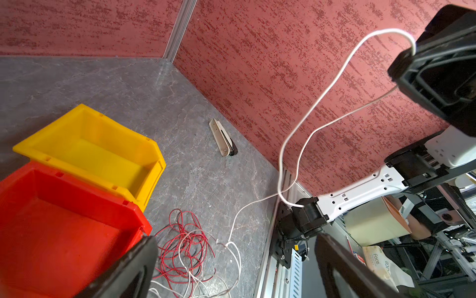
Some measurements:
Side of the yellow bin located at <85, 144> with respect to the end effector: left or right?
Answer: Left
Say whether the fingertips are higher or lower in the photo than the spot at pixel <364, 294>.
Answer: Higher
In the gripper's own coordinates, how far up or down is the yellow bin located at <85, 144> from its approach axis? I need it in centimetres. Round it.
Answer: Down by 6 cm
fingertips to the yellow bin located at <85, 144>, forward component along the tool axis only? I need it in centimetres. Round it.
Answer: Approximately 24 cm
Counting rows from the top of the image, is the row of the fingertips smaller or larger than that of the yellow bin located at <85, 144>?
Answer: Larger
